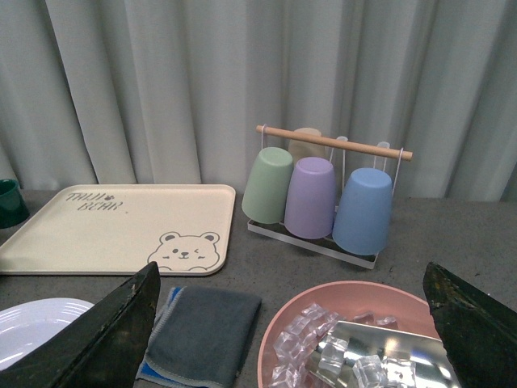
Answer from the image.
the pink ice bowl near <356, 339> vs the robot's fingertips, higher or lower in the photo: Lower
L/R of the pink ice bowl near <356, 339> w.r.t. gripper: Right
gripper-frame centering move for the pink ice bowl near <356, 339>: 0.087 m right, then 0.207 m down
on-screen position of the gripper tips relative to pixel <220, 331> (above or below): Above
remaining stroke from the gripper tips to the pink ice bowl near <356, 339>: 0.126 m
